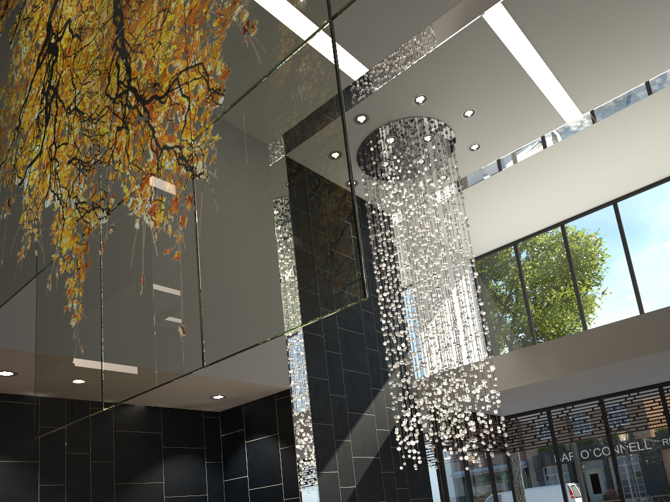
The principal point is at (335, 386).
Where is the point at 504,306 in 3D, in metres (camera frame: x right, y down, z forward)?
(3.11, -1.47, 10.39)

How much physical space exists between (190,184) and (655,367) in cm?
755

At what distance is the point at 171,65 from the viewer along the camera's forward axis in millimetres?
1451

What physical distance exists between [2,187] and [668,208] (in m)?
9.39

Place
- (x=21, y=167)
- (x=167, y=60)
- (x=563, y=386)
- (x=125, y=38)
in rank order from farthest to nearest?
(x=563, y=386) → (x=21, y=167) → (x=125, y=38) → (x=167, y=60)

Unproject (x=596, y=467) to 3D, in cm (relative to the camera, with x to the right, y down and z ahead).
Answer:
(419, 130, 905)

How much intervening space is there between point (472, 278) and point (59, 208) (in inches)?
213

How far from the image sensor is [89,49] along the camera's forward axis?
71.4 inches

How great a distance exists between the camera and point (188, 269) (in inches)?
51.1

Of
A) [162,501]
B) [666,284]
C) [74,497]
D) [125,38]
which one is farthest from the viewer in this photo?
[666,284]

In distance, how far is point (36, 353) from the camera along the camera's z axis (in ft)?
6.05

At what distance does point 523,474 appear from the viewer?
9.82 m

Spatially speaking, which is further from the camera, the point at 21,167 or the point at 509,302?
the point at 509,302

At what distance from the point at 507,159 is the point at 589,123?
3.54 ft

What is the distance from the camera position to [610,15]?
5.67m

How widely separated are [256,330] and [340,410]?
19.0ft

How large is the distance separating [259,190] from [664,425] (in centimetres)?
898

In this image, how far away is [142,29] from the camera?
5.18 ft

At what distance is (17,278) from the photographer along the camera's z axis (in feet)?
6.66

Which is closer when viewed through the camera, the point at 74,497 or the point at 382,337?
the point at 74,497

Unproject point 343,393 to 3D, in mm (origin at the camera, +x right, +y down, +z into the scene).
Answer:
(102, 92, 7011)

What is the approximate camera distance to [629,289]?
9.00 meters

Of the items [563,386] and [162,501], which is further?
[563,386]
